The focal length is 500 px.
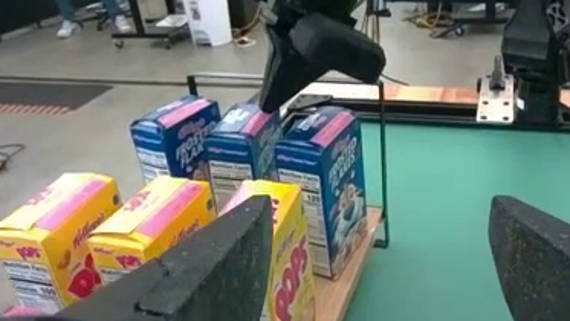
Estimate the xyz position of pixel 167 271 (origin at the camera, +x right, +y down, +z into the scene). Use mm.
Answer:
(-17, 16, 74)

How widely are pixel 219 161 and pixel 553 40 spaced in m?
0.450

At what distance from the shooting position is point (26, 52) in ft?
15.949

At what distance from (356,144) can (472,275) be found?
17.2cm

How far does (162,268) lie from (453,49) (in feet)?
12.667

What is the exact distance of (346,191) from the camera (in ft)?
1.311

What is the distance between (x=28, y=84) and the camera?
3.993 metres

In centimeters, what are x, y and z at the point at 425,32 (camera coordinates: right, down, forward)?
(119.4, -108.0, 403.7)

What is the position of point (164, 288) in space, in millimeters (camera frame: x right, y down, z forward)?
(-16, 17, 69)

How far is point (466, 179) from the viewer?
58.5 centimetres

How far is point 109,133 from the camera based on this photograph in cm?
298.4

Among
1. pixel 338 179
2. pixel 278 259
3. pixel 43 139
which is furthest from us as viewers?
pixel 43 139

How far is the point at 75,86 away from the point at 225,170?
12.388ft

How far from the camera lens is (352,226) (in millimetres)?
422

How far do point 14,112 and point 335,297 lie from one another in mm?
3668

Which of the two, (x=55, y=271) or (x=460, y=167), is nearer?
(x=55, y=271)

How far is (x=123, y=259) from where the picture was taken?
0.971 feet

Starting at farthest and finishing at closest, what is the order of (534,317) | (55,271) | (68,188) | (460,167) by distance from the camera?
(460,167) > (68,188) > (55,271) > (534,317)

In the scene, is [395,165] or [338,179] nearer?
[338,179]

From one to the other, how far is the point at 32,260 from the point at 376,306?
0.271 metres

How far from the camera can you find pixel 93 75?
400.7 cm

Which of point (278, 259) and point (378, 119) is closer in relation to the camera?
point (278, 259)

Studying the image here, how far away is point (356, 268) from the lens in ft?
1.377
